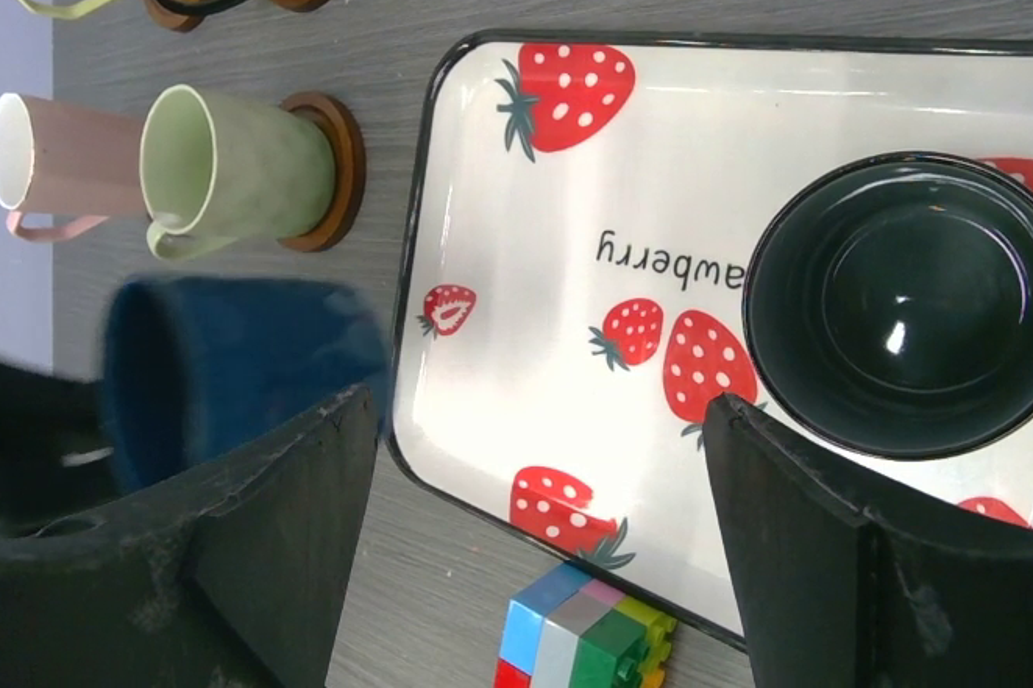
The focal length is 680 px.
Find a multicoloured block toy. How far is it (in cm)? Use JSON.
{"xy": [585, 640], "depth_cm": 29.5}
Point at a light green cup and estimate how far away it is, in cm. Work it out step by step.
Pixel: (236, 158)
Edges: (141, 173), (334, 173)
Span in pixels = 334 − 141 = 193 px
Actual span ≈ 11.7 cm
Depth = focal length × actual span / span in pixels = 680 × 11.7 / 193 = 41.2 cm
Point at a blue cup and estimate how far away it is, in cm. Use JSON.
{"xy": [241, 383], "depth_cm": 24.1}
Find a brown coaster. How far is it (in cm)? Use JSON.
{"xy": [314, 106], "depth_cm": 45.4}
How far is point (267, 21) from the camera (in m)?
0.496
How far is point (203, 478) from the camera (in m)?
0.093
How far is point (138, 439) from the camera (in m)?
0.263
